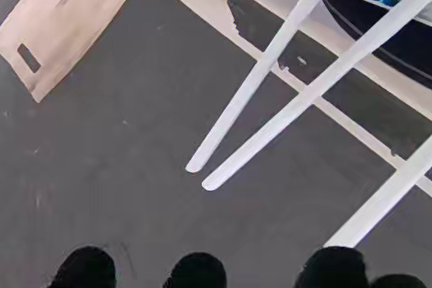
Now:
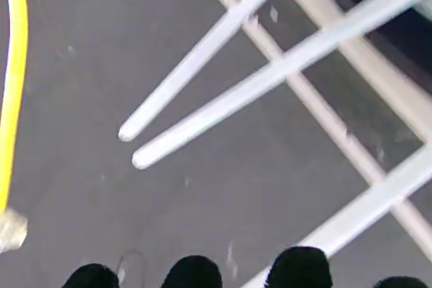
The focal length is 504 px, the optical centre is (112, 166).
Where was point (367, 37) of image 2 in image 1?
[378, 56]
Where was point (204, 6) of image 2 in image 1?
[238, 63]
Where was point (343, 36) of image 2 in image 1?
[356, 59]
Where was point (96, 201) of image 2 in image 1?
[167, 251]
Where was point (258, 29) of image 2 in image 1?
[287, 72]
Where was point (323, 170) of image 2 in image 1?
[376, 189]
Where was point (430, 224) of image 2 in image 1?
out of view
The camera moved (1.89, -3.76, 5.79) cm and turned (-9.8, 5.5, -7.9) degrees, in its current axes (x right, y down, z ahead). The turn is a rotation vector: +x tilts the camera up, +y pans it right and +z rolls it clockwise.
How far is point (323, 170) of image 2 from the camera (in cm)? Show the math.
In image 1: (376, 189)
Lens distortion: small
Without the rotation = (376, 189) rotated by (9.8, -5.5, 7.9) degrees = (318, 135)
Disparity in y = 135 − 170 = -35 px
Pixels from centre = 135 − 166 = -31 px
Depth = (focal length × move down − pixels from centre × move ahead) ÷ disparity = (504 × (-3.76) − (-31) × 5.79) ÷ (-35) = (-1895.04 − (-179.49)) ÷ (-35) = -1715.55 ÷ (-35) = 49.0 cm
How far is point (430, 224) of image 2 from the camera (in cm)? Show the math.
In image 1: out of view, so can't triangulate
Depth ≈ 44.9 cm
